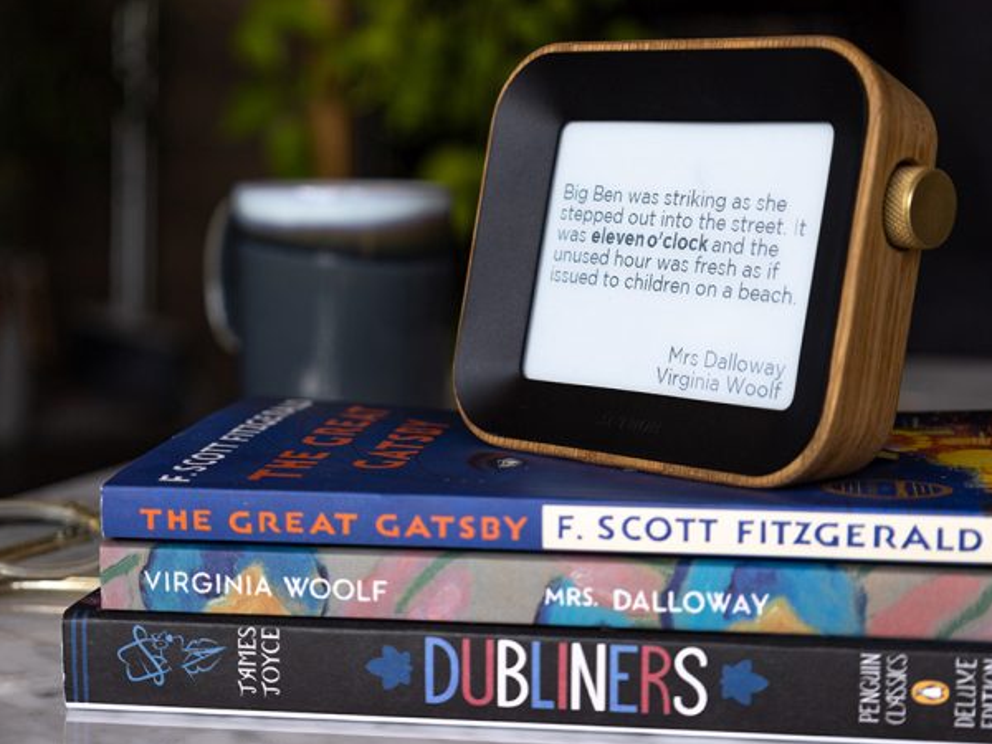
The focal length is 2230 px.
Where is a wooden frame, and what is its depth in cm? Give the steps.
Pixel: (855, 305)
Opposite edges: (680, 473), (905, 90)
Size in pixels = √((905 - 680)² + (473 - 90)²) = 444 px
Physical size ≈ 8.9 cm
Depth = focal length × physical size / size in pixels = 2230 × 8.9 / 444 = 44.7 cm
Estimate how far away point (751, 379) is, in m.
0.464
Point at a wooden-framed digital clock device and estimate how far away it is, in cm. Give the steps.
Pixel: (698, 255)
Opposite edges: (455, 379), (931, 141)
Size in pixels = √((931 - 455)² + (379 - 141)²) = 532 px
Physical size ≈ 11.4 cm
Depth = focal length × physical size / size in pixels = 2230 × 11.4 / 532 = 47.8 cm
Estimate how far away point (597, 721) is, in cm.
44.0
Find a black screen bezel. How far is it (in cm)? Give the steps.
Pixel: (524, 224)
Opposite edges: (567, 445), (726, 52)
Size in pixels = √((726 - 567)² + (445 - 52)²) = 424 px
Physical size ≈ 9.3 cm
Depth = focal length × physical size / size in pixels = 2230 × 9.3 / 424 = 48.9 cm
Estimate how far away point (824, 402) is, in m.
0.449
